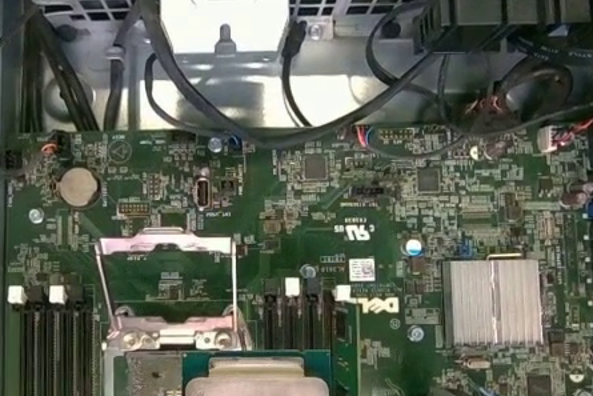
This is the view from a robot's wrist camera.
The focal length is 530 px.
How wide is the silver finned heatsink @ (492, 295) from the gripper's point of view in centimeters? 4.5 cm.
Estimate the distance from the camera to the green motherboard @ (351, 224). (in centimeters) 27.3 cm.
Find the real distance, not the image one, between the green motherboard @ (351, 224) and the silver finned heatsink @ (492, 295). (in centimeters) 7.6 cm.
